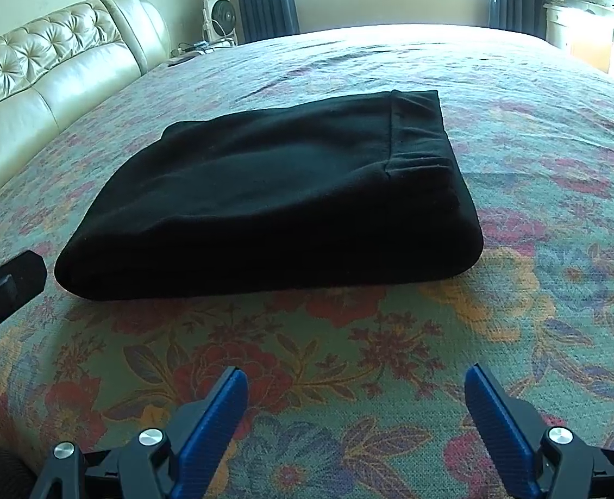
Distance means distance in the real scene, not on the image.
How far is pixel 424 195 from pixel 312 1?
10.360 feet

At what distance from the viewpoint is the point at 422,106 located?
23.5 cm

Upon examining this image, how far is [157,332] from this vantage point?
18.6 cm

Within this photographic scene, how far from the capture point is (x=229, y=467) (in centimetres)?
12.2

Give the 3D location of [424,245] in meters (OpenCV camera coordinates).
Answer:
(0.060, -0.003, 0.164)

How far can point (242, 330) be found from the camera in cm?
17.6

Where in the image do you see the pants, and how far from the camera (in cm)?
[276, 201], 17.3 cm

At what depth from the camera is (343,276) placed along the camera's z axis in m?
0.18

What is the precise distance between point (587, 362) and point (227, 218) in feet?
0.66

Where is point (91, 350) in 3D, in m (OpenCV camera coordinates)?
(-0.150, 0.063, 0.186)

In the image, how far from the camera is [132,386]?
161 millimetres

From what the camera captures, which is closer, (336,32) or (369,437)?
(369,437)

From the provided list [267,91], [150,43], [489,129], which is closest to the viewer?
[489,129]

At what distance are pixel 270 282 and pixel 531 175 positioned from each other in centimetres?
23.0

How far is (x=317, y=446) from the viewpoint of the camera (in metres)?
0.12

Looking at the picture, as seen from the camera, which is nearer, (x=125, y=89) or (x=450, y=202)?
(x=450, y=202)

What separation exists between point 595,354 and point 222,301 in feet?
0.70

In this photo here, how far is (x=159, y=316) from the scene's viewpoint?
0.20 metres
